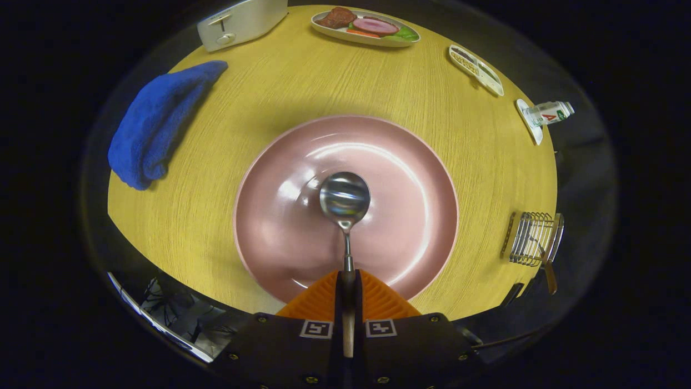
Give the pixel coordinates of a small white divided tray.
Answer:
(476, 70)

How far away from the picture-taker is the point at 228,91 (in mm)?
167

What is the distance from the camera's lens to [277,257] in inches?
6.11

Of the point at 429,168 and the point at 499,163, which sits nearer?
the point at 429,168

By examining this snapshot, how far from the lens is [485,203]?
0.688ft

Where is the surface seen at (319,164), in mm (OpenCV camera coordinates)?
(-25, -32, 167)

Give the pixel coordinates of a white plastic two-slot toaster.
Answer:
(242,20)

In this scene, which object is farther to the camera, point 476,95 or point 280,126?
point 476,95

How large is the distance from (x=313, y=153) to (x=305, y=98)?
0.088 meters

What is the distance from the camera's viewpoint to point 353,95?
190 millimetres

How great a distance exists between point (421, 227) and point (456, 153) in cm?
12.6

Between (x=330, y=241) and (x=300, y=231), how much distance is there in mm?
30

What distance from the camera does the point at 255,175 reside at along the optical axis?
0.139 m

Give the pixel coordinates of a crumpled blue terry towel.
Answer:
(157,123)

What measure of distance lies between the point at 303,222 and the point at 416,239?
0.387ft

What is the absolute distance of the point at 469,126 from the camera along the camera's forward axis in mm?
215

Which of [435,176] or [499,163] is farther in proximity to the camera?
[499,163]

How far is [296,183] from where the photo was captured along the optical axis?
16.3 centimetres

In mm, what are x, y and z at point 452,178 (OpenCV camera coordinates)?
(134, -25, 201)

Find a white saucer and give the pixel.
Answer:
(535, 133)

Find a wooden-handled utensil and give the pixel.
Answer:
(548,267)

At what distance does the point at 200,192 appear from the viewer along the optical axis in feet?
0.506

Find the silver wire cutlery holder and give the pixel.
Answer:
[531,239]
